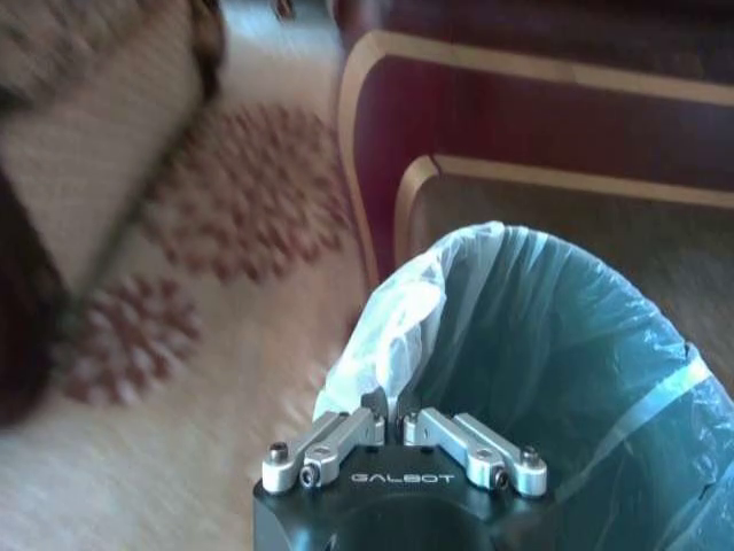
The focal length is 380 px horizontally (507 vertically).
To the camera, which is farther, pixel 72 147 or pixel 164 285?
pixel 164 285

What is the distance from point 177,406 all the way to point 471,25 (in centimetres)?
59.9

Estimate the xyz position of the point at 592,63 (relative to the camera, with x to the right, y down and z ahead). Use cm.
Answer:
(22.7, -16.4, 38.3)

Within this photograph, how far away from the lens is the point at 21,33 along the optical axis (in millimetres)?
458

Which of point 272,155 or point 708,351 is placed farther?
point 272,155

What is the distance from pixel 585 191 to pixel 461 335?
1.004ft

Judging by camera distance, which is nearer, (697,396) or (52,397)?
(697,396)

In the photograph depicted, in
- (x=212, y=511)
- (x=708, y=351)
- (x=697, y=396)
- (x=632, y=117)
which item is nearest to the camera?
(x=697, y=396)

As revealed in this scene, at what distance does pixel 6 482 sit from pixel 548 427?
0.709 m

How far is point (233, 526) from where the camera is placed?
52.1 cm

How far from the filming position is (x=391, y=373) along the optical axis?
21.8 cm

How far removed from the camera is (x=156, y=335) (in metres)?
0.688

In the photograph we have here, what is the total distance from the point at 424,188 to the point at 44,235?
547 millimetres

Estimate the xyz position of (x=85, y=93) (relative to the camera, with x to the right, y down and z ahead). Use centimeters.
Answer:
(-45.0, -21.4, 58.0)

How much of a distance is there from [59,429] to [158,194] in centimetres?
46.1

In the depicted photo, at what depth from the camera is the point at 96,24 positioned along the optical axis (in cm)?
56.3

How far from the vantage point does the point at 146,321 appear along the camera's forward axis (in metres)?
0.703

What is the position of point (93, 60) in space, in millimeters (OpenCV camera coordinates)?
(-438, -254, 582)

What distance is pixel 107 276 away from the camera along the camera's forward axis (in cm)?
74.3

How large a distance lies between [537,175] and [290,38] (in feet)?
4.285

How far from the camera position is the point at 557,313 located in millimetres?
274

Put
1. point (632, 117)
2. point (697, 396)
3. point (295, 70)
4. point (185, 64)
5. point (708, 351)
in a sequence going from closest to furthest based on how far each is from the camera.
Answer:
point (697, 396) < point (632, 117) < point (708, 351) < point (185, 64) < point (295, 70)

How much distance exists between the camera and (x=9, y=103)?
1.536 feet
